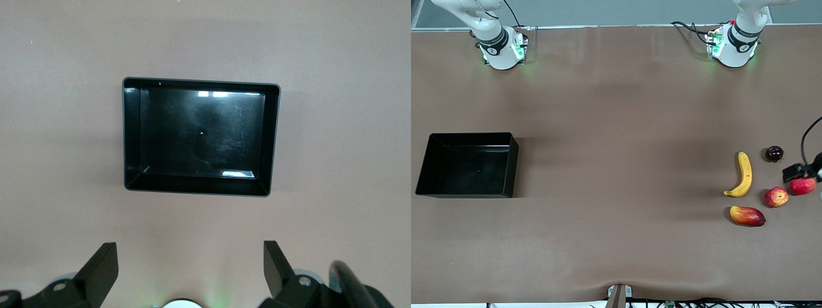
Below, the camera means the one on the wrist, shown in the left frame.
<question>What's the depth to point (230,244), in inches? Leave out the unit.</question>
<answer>27.0</answer>
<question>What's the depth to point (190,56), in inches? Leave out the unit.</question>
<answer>23.4</answer>
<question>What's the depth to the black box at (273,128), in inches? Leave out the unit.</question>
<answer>21.5</answer>
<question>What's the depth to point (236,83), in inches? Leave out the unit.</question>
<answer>20.3</answer>
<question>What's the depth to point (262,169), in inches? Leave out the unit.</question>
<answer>24.2</answer>
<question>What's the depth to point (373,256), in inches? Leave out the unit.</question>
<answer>26.9</answer>
